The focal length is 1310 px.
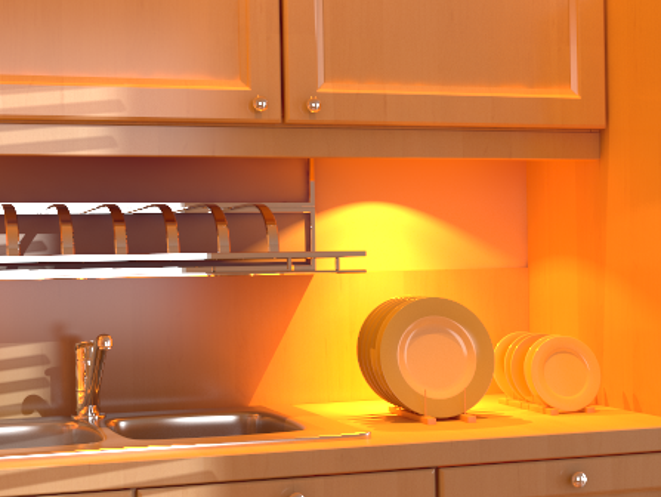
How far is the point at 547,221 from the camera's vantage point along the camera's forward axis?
8.41 feet

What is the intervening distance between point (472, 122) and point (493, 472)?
0.63 meters

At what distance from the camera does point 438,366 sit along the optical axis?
2.20 m

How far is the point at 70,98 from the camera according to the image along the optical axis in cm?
205

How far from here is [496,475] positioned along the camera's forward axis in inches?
77.3

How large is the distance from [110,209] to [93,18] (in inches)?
12.2

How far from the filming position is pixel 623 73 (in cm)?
229

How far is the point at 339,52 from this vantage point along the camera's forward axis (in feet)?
7.19

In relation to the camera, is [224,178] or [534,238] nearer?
[224,178]

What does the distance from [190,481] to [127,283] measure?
0.66 m

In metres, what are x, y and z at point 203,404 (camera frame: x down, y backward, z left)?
(0.29, -2.43, 0.24)

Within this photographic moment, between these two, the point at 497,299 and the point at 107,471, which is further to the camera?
the point at 497,299

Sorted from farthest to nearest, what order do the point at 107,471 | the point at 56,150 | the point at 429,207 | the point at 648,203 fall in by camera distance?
the point at 429,207, the point at 648,203, the point at 56,150, the point at 107,471

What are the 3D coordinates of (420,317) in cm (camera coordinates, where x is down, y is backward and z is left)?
(12, -221, -15)

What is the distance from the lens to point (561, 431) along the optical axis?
2.02 m

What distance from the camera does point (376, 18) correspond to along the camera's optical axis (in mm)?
2215

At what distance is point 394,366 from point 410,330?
7 cm

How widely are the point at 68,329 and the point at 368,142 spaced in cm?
64

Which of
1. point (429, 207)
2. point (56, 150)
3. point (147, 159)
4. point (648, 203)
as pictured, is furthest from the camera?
point (429, 207)

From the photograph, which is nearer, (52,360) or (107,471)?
(107,471)

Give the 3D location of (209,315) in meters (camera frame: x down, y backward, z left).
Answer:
(0.13, -2.44, 0.23)

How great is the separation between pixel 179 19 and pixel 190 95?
0.40ft

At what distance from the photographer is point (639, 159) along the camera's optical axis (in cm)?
224
